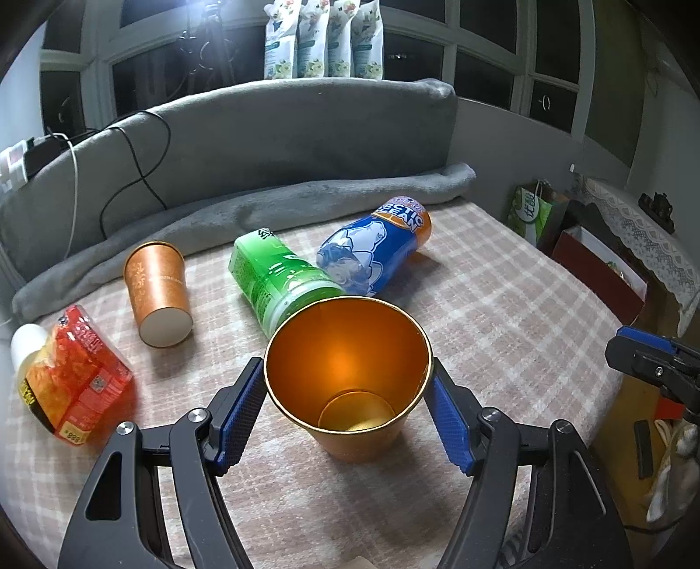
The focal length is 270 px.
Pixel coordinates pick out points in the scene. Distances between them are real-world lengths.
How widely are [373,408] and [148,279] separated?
211mm

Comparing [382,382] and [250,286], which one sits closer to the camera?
[382,382]

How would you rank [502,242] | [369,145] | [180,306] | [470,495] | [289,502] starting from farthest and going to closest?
[369,145] > [502,242] > [180,306] > [289,502] > [470,495]

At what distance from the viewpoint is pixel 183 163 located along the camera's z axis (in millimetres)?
275

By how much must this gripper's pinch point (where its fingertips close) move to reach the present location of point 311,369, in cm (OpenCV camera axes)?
(-1.8, 0.8, 1.3)

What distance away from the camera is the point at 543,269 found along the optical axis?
29.2 centimetres

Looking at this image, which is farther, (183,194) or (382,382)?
(183,194)

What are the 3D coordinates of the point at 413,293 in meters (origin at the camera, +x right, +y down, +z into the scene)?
(0.069, 0.003, 0.264)

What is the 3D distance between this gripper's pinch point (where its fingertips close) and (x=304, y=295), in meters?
0.058

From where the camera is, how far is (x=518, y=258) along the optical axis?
312 mm

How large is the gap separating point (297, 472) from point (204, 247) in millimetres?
283

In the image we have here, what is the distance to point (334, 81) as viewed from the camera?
29.0 cm

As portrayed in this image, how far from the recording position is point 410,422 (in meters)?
0.168

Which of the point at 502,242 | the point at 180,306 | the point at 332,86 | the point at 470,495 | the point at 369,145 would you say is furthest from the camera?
the point at 369,145

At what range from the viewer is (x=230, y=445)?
0.225 ft

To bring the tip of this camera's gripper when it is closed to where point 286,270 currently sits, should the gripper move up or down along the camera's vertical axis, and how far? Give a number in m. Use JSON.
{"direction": "up", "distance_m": 0.050}

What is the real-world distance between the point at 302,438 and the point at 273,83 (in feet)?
1.273

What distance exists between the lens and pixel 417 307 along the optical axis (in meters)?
0.250

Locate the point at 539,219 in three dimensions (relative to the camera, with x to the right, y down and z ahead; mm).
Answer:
(498, -182, 542)

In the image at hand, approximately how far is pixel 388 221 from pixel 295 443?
0.664 feet

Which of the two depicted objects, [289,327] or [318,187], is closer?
[289,327]

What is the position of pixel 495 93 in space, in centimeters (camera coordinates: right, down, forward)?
(95.0, -125.0, 115.9)

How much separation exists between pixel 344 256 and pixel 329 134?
228 millimetres

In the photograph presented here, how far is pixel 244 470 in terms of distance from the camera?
0.457 ft

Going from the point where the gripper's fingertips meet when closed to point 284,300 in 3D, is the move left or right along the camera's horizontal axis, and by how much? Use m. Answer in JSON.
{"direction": "left", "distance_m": 0.039}

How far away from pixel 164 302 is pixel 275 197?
8.04 inches

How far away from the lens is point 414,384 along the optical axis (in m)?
0.126
